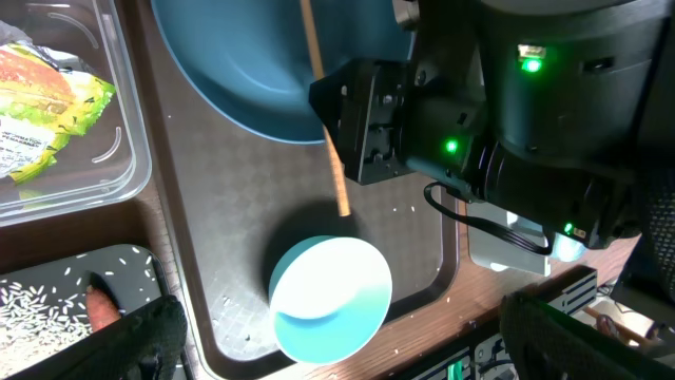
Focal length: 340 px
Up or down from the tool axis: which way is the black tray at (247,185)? down
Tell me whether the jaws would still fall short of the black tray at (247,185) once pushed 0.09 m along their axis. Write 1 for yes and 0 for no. 1
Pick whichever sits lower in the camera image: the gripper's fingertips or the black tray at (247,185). the gripper's fingertips
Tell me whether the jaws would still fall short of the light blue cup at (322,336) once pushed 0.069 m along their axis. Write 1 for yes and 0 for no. 1
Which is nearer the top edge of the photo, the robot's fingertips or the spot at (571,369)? the robot's fingertips
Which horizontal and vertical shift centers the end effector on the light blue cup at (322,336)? left by 0.017 m and down by 0.202 m
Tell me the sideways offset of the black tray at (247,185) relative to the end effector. left by 0.081 m
